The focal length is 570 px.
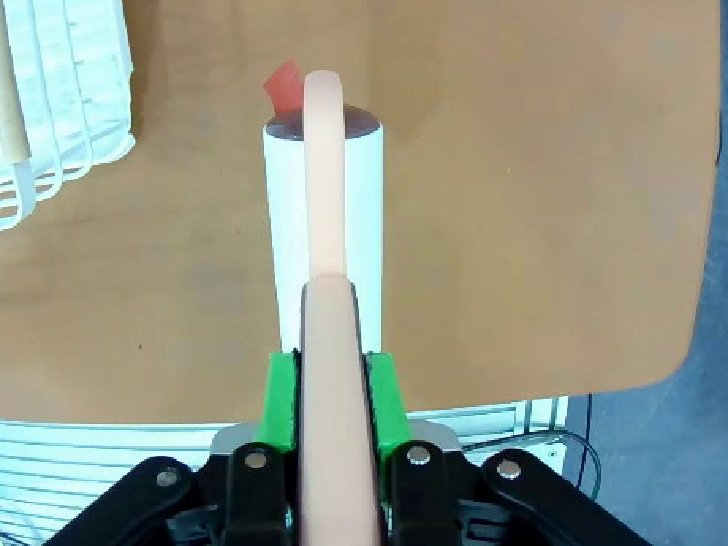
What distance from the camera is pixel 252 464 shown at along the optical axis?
0.111 metres

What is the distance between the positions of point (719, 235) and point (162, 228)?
1.329 meters

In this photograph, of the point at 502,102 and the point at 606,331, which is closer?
the point at 502,102

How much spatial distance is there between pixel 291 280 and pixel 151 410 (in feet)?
1.113

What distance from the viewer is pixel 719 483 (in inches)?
64.16

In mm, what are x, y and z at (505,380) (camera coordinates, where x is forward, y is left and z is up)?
(452, -115, -87)

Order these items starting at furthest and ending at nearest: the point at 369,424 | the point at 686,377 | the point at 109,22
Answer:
the point at 686,377 → the point at 109,22 → the point at 369,424

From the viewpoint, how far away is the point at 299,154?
17.8 cm

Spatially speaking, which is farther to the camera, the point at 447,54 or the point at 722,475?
the point at 722,475

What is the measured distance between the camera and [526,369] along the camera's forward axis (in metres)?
0.446

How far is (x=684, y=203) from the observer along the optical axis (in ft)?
1.268

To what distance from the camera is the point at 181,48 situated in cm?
34.4

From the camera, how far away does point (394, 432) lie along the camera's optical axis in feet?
0.407

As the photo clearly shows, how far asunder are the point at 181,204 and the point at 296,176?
0.783 feet

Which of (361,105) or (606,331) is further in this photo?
(606,331)

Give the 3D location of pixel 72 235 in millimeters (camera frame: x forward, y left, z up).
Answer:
(404, 225, 28)

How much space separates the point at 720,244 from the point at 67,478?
145.2 centimetres

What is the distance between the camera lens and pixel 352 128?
18.8 centimetres

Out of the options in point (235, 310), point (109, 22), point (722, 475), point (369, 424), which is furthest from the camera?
point (722, 475)

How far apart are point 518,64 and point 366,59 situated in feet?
0.324

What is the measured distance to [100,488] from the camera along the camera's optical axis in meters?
0.663

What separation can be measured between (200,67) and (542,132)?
231mm

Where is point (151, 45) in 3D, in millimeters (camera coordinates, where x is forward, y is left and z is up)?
(343, 141, 150)
